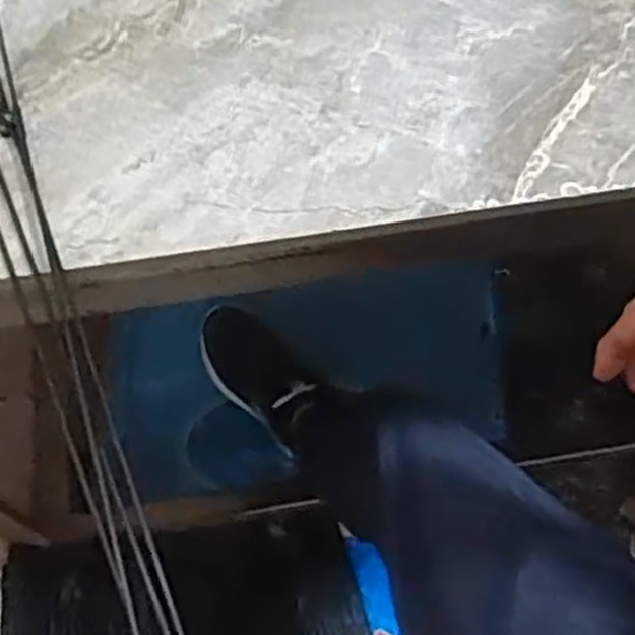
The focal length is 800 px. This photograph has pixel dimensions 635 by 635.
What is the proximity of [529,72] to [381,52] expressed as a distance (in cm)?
8.6

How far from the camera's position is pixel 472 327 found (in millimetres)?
1124

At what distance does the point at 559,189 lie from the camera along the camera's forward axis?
41.3cm

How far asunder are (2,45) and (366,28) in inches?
8.27

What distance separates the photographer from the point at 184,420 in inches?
43.39

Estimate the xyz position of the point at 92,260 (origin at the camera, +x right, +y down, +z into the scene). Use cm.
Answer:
(-11.1, -2.9, 40.0)

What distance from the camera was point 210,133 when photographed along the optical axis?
43.5 cm

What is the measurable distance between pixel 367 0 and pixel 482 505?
1.117 feet

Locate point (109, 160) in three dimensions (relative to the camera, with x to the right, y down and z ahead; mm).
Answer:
(-110, -85, 429)

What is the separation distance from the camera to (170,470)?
1.07m

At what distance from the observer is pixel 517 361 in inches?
44.75

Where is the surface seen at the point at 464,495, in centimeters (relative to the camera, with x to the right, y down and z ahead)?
(10.4, 12.4, 56.3)

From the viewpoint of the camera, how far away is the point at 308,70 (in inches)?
17.87

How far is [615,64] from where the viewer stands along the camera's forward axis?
0.45 metres

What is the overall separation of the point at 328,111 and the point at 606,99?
0.509 feet

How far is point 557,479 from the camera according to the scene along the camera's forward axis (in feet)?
3.57

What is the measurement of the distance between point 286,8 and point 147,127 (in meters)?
0.12
